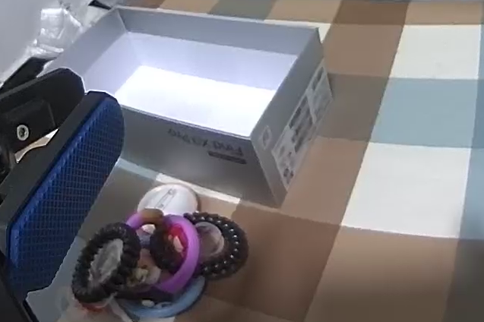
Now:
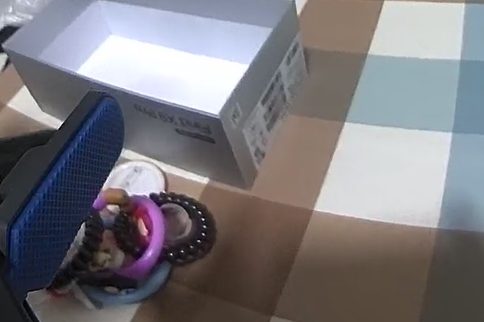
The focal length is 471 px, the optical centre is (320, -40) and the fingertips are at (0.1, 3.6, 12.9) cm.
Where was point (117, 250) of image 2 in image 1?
[154, 267]
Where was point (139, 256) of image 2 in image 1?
[174, 272]
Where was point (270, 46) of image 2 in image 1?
[296, 72]
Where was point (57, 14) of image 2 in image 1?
[87, 46]
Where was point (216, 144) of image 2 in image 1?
[248, 165]
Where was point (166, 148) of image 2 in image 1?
[200, 171]
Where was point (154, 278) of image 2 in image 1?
[189, 292]
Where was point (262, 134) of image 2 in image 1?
[290, 155]
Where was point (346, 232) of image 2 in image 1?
[371, 245]
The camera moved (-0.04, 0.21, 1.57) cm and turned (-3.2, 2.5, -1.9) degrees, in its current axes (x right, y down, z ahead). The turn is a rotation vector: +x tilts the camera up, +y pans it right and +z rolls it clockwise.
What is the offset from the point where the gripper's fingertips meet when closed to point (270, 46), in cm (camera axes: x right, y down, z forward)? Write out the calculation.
Same point in image 1: (296, 72)
Lens distortion: small
With the camera's turn undone = (296, 72) rotated by (3.2, -2.5, 1.9) degrees = (272, 44)
Disparity in x = 272 - 270 = 2 px, too small to triangulate
Depth by eye ≈ 24.6 cm
Right of the camera = (x - centre x) × depth / focal length = (270 - 320) × 24.6 / 471 = -2.6 cm
Down from the camera = (y - centre y) × depth / focal length = (46 - (-40)) × 24.6 / 471 = 4.5 cm
From the fingertips = (right, down, depth) - fingertips = (-2.6, 4.5, 24.6) - (0.1, 3.6, 12.9) = (-2.7, 0.9, 11.7) cm
If I closed now, would that point be between the fingertips? no
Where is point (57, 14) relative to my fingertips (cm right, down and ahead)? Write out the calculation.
Same point in image 1: (87, 46)
Lens distortion: too large to triangulate
Depth by eye ≈ 30.6 cm
Right of the camera ≈ -19.4 cm
Down from the camera ≈ 3.9 cm
From the fingertips = (right, down, depth) - fingertips = (-19.4, 3.9, 30.6) - (0.1, 3.6, 12.9) = (-19.5, 0.3, 17.7) cm
If I closed now, would that point be between the fingertips? no
